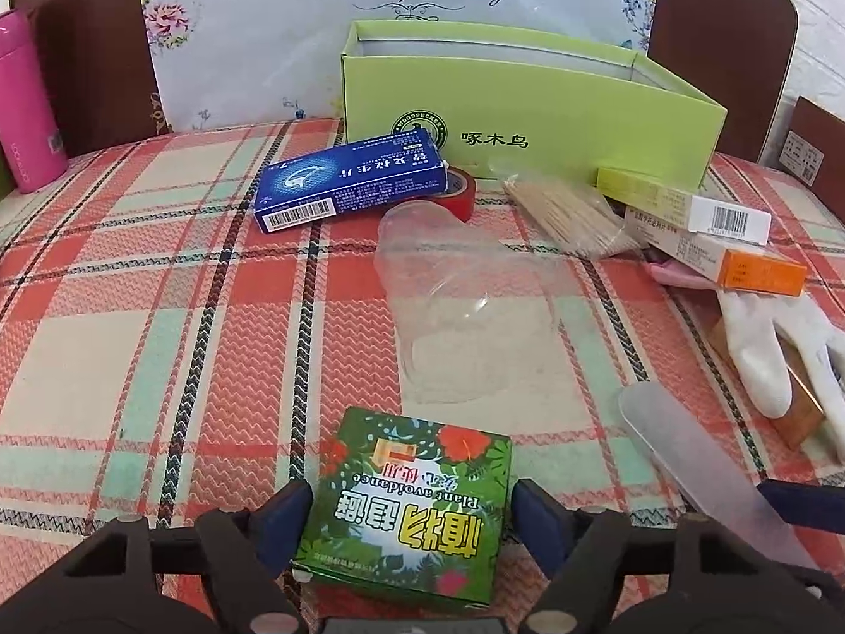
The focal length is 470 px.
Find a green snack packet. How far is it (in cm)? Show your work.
Location: (409, 503)
Edges: (316, 491), (502, 527)
Apparent span = √((502 − 316)² + (527 − 491)²) = 189 px
Real span ≈ 5.7 cm
Depth = focal length × real span / apparent span = 470 × 5.7 / 189 = 14.2 cm
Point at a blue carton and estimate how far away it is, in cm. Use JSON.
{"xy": [395, 167], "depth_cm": 24.5}
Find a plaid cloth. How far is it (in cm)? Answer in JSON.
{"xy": [167, 360], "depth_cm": 19.8}
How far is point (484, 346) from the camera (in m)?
0.212
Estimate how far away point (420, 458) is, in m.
0.146
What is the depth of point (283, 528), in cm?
11.8
